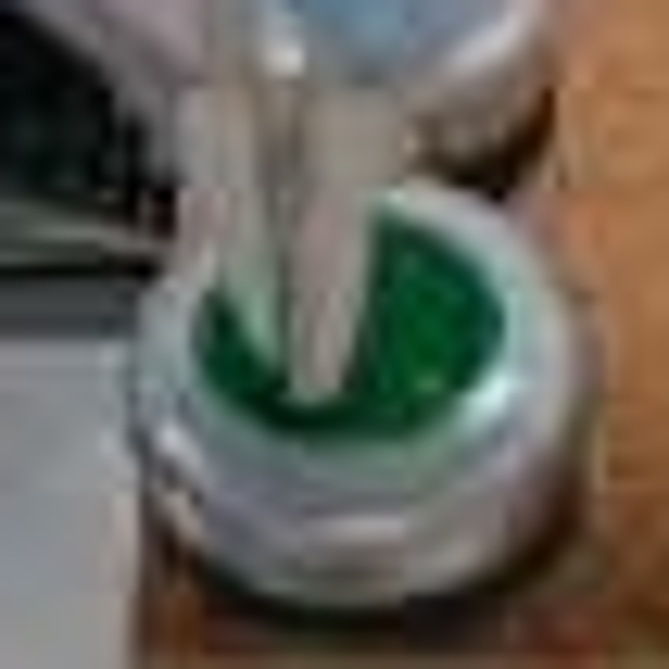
(1) Tell me the distance from the viewpoint to the spot at pixel (69, 246). (Unit: mm) Roughly is fine. Answer in JSON.
Solution: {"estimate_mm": 1822}
(2) Using depth, how far is the spot at pixel (284, 574) from the spot at pixel (586, 650) in mm? Roughly is fine. Answer in JSON.
Solution: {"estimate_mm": 48}
(3) In terms of distance to the camera, which is greater: the spot at pixel (284, 574) or the spot at pixel (485, 107)? Answer in JSON.
Solution: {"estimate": "spot at pixel (485, 107)"}
(4) For the log: distance between the spot at pixel (599, 397) and the spot at pixel (485, 107) in mm? Roughly is fine. Answer in JSON.
Solution: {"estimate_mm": 53}
(5) Compared with the spot at pixel (321, 498), is the spot at pixel (599, 397) closer to the camera? Answer in JSON.
Solution: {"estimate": false}
(6) how far apart the spot at pixel (69, 246) and the spot at pixel (208, 397)
(Unit: mm) Roughly is fine. Answer in JSON.
Solution: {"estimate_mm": 1678}
(7) How far away from the viewer does the spot at pixel (586, 650) sit in mm? Roughly is fine. Answer in JSON.
Solution: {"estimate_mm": 196}
